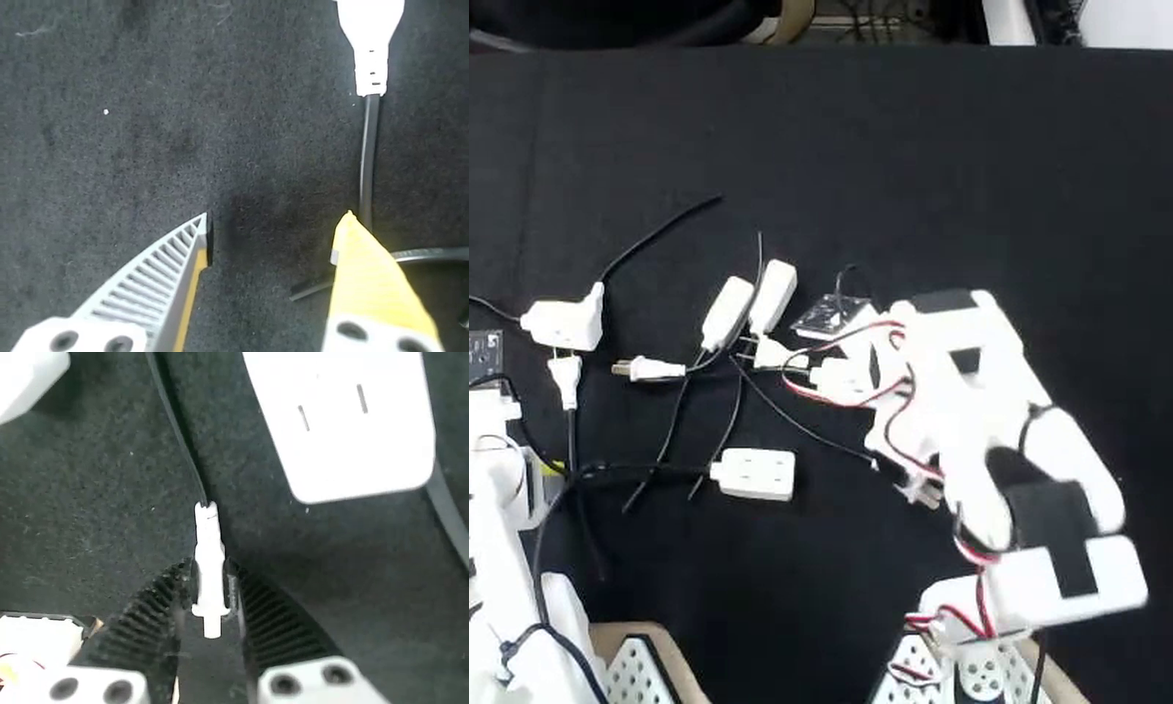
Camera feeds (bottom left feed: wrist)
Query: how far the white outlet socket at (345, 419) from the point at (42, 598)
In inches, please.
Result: 6.7 in
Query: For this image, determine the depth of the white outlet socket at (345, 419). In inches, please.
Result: 3.2 in
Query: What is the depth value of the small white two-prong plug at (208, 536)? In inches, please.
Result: 4.8 in
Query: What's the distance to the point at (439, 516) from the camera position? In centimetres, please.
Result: 9.7 cm
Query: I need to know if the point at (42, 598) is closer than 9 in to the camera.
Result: yep
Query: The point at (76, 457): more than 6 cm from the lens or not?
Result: yep
